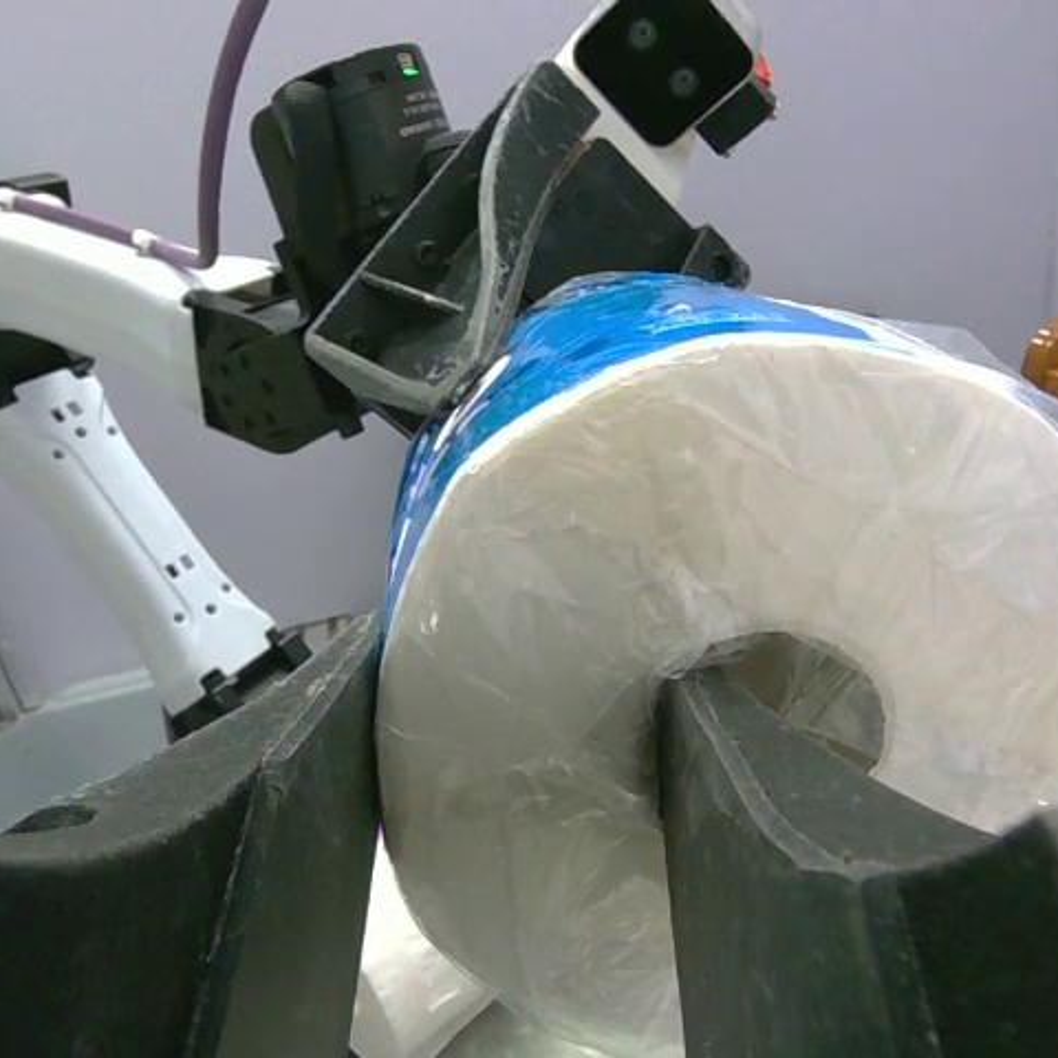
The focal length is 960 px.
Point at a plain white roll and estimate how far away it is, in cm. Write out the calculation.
Location: (807, 483)
Edge pixels: (387, 814), (1043, 416)
Span in pixels = sqrt((1043 - 387)**2 + (814 - 416)**2) = 767 px
Real span ~ 9.9 cm
Distance from the camera = focal length * real span / span in pixels = 960 * 9.9 / 767 = 12.4 cm
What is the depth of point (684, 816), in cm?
10.4
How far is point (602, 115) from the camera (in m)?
0.288
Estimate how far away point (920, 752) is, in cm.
12.9
